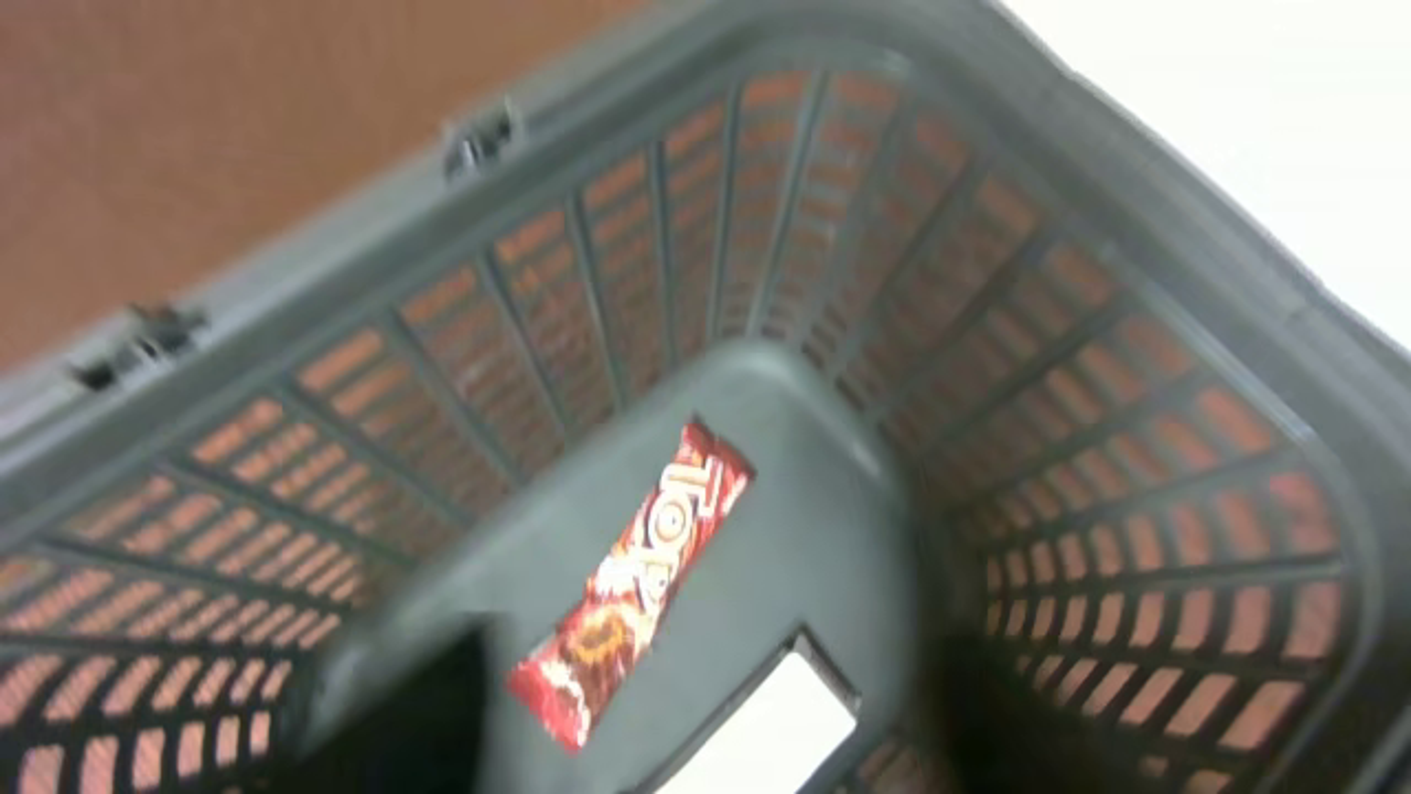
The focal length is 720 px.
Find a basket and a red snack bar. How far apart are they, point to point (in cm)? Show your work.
Basket: pixel (805, 223), depth ≈ 34.4 cm
Red snack bar: pixel (565, 680), depth ≈ 38.6 cm
Gap in the image plane ≈ 26.7 cm
Depth gap = 38.6 - 34.4 = 4.2 cm
Straight-line distance = √(gap in the image plane² + depth gap²) = √(26.7² + 4.2²) = 27.0 cm
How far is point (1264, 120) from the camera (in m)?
0.419
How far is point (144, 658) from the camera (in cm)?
28.4
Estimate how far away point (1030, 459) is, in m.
0.327
